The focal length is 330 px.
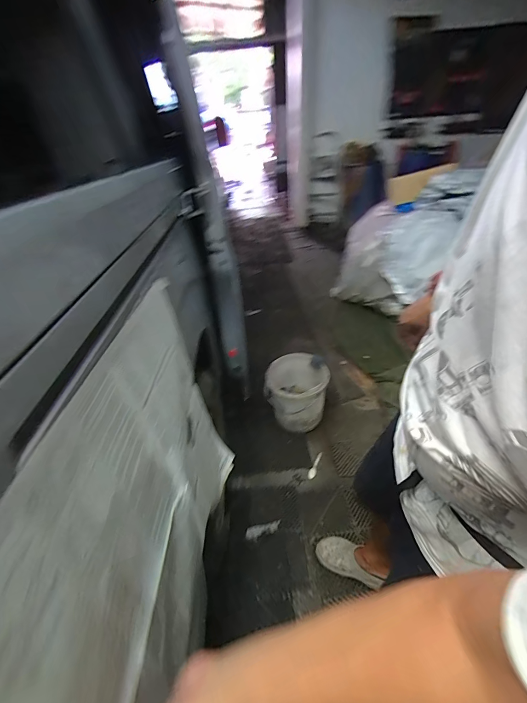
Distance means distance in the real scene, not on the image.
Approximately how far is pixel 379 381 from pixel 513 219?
1799mm

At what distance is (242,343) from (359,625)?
1237 millimetres

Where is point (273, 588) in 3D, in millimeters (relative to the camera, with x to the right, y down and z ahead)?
(36, 818, 1128)

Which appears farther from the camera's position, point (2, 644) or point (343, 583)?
point (343, 583)

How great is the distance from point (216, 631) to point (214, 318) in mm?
1040

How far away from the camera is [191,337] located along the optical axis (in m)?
1.211

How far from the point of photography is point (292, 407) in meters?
1.524

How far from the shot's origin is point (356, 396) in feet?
6.172

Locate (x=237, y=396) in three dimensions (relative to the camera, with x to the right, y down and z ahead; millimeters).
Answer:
(-123, 218, 1575)

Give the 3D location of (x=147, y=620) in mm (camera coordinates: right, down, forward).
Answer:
(-138, 319, 388)

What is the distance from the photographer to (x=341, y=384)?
196.2 cm

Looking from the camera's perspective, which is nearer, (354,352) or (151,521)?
(151,521)

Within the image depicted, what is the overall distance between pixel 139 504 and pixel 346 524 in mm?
1103

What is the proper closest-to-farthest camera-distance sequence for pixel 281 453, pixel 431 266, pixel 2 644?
pixel 2 644, pixel 281 453, pixel 431 266

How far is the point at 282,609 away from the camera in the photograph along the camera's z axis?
3.518ft

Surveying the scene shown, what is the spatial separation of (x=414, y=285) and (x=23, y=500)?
2.364 metres

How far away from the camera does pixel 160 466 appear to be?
0.497m

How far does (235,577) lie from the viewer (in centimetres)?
115.1

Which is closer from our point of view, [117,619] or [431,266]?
[117,619]

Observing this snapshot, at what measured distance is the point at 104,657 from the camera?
30.4cm

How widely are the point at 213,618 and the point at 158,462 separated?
0.878m

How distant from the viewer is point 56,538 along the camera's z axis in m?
0.271

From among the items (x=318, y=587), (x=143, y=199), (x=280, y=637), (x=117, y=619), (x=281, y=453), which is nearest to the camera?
(x=280, y=637)
